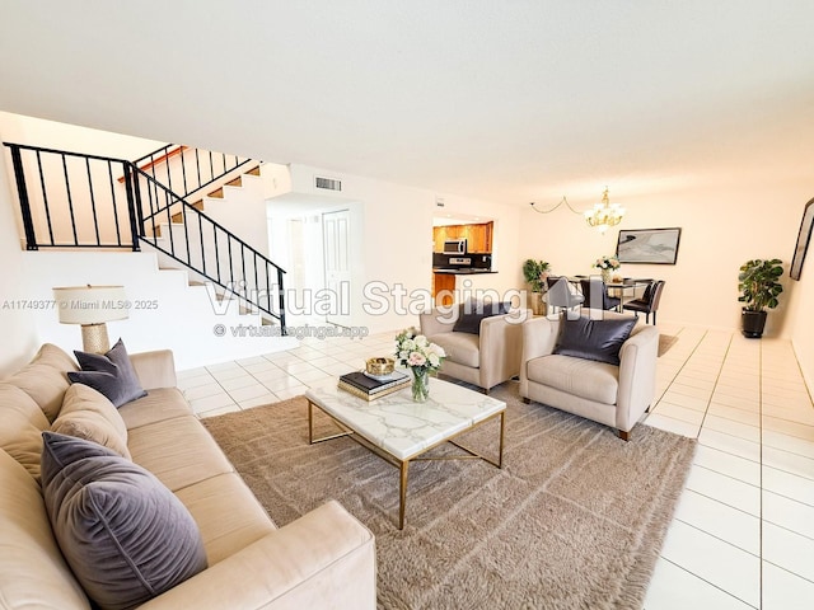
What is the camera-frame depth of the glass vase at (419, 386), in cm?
203.5
